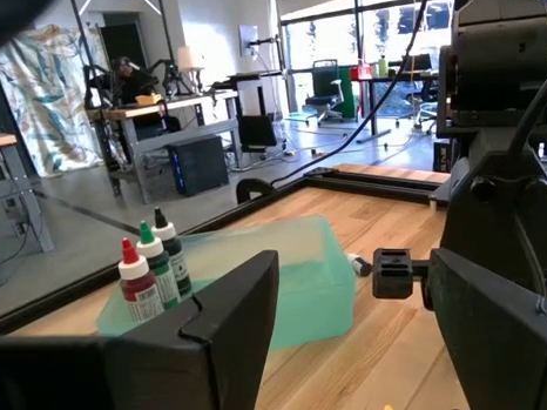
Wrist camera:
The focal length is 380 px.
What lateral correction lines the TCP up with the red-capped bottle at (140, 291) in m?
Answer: left by 0.198
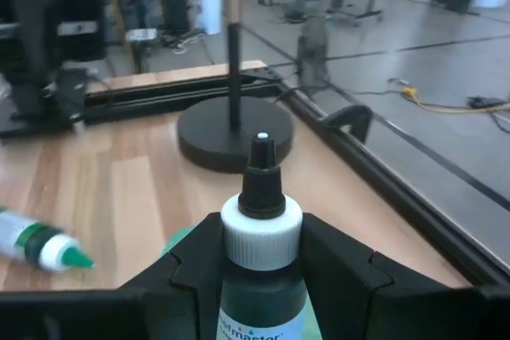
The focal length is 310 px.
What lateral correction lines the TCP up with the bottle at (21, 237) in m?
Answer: left by 0.180
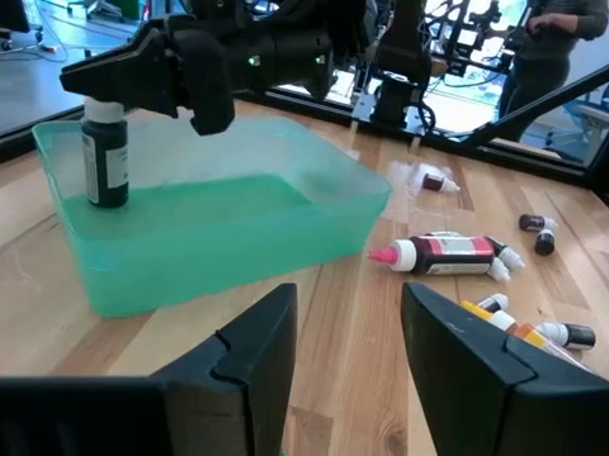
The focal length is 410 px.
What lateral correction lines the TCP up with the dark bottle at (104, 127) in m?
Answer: left by 0.180
